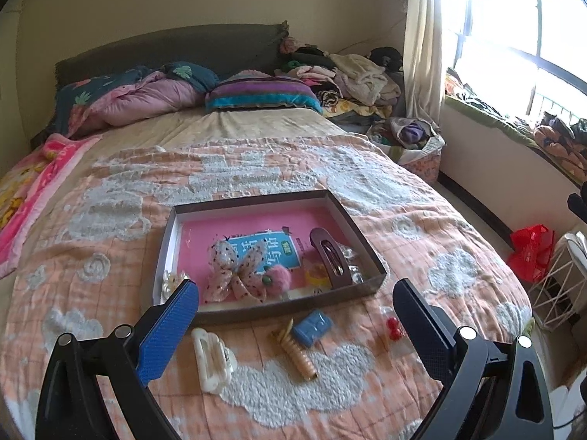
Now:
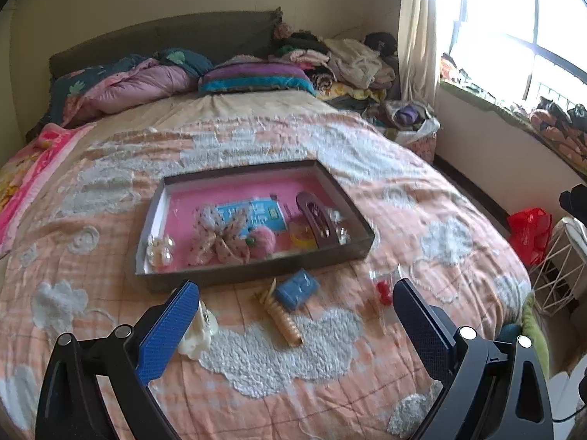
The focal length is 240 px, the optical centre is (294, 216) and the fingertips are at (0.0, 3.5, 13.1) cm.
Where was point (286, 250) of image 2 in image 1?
[301, 287]
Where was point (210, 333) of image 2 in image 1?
[230, 370]
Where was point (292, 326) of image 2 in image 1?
[308, 363]
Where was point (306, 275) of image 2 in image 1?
[321, 314]
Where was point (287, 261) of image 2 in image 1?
[303, 301]
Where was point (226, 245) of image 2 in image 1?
[242, 284]
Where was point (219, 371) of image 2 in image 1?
[239, 404]
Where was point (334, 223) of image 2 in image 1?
[347, 260]
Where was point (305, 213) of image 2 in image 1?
[318, 251]
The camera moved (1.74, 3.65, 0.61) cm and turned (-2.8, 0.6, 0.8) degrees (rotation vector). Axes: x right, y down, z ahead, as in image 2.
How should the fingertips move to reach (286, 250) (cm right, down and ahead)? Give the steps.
Same point in image 1: (301, 287)
Lens distortion: too large to triangulate
Depth by eye ≈ 32.0 cm
Right of the camera = (x - centre x) * depth / focal length = (286 - 294) * 32.0 / 240 = -1.1 cm
Down from the camera = (y - centre y) * depth / focal length = (250 - 216) * 32.0 / 240 = 4.5 cm
From the fingertips = (right, down, depth) - fingertips = (-1.1, 4.5, 32.0) - (0.0, 3.5, 13.1) = (-1.1, 1.0, 18.9) cm
Would the fingertips close on that exact spot? no
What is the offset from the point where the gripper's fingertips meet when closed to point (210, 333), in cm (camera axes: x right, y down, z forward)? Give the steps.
Same point in image 1: (230, 370)
Lens distortion: too large to triangulate
Depth by eye ≈ 21.4 cm
Right of the camera ≈ -8.6 cm
Down from the camera ≈ 12.0 cm
From the fingertips = (right, down, depth) - fingertips = (-8.6, 12.0, 21.4) - (0.0, 3.5, 13.1) = (-8.6, 8.5, 8.3) cm
Would the fingertips close on that exact spot? no
